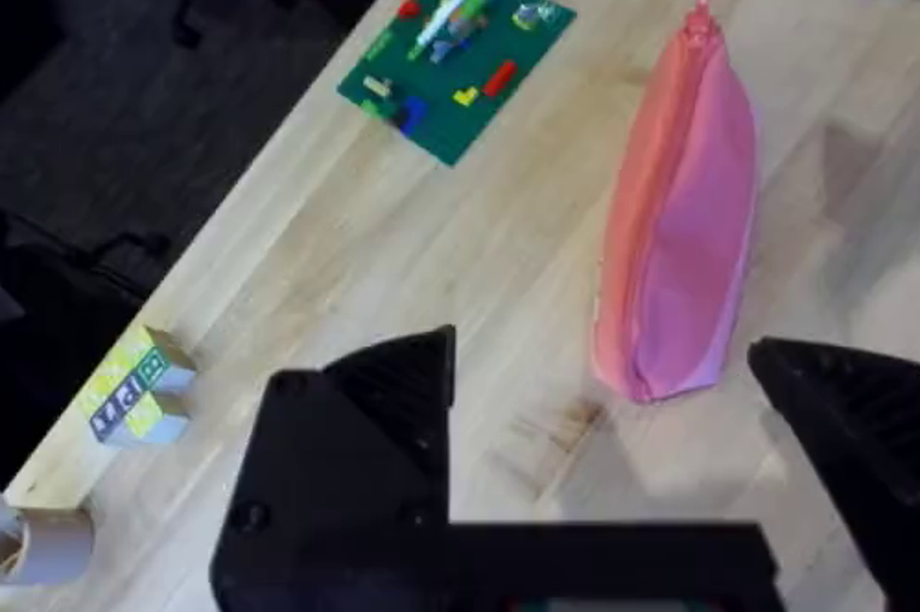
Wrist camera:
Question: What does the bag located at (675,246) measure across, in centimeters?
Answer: About 8.3 cm

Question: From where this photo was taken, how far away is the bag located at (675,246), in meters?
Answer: About 0.361 m

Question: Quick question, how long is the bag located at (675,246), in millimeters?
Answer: About 234 mm

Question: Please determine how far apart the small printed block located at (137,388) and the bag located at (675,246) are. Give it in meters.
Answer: About 0.446 m

